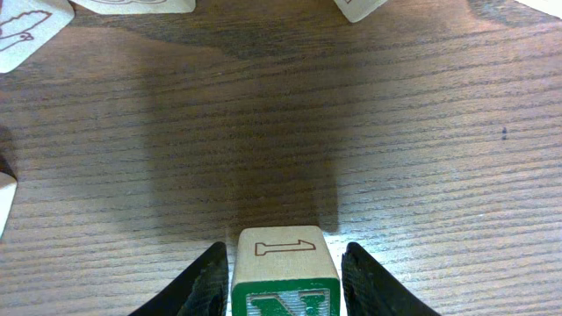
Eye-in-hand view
what correction lines the end effector up with the wooden block at (9, 183)? horizontal and vertical
Give it in metres.
Answer:
Left by 0.088 metres; up by 0.024 metres
how far till the fingertips are even with the wooden block at (9, 183)
Give it in metres.
Answer:
Around 0.008 metres
